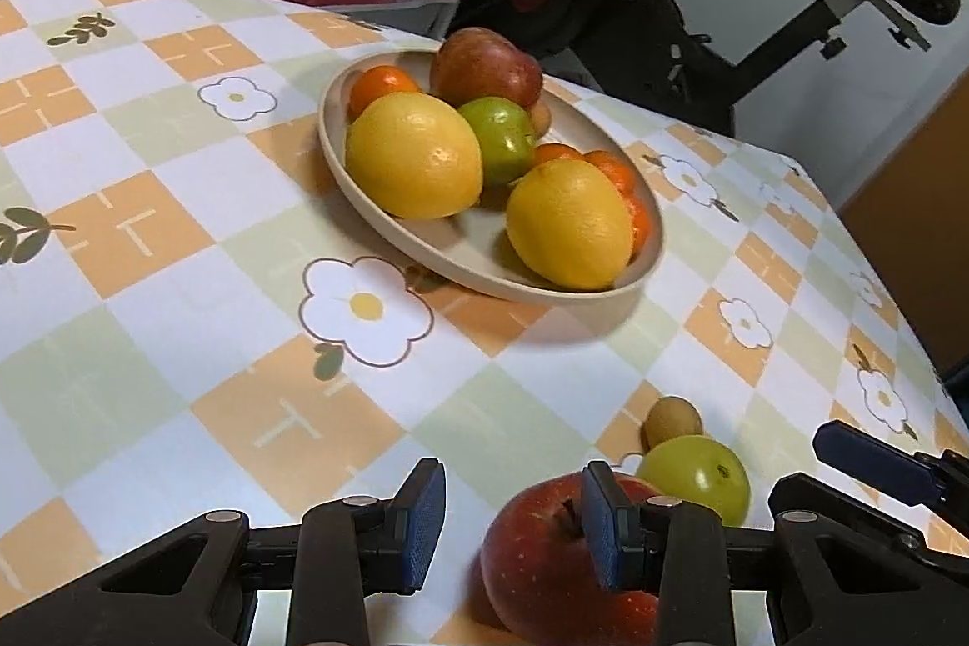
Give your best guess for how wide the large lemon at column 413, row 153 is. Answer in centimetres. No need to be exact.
6
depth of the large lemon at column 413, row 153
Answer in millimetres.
248
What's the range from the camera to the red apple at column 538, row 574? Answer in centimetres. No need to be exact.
14
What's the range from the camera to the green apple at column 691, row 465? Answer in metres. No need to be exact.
0.22
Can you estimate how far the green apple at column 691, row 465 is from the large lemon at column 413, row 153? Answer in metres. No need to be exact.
0.16
